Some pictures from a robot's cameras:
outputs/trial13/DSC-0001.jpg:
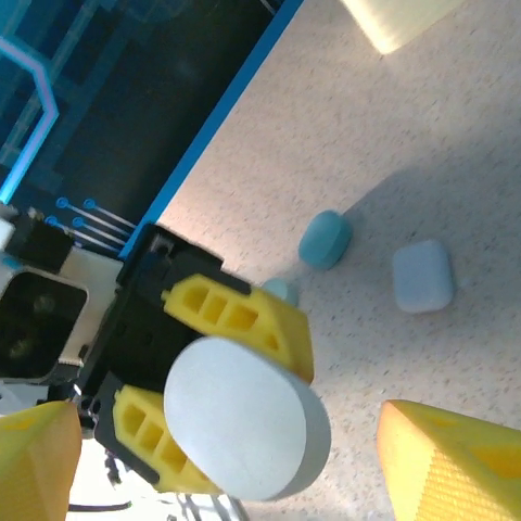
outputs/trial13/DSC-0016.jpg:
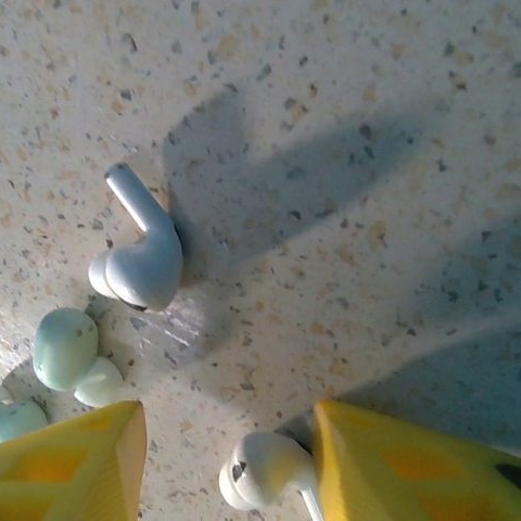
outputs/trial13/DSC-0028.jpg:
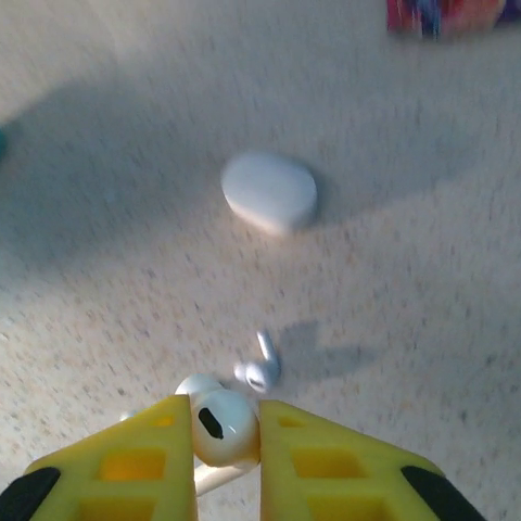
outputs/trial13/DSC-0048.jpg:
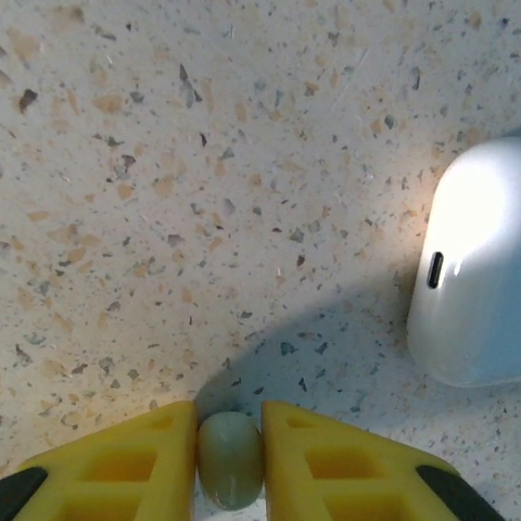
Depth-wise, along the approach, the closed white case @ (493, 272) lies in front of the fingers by 1 cm.
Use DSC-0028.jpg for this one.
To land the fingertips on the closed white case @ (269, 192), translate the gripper 3 cm to the right, 0 cm up and 17 cm forward.
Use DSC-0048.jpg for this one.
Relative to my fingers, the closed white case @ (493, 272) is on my right.
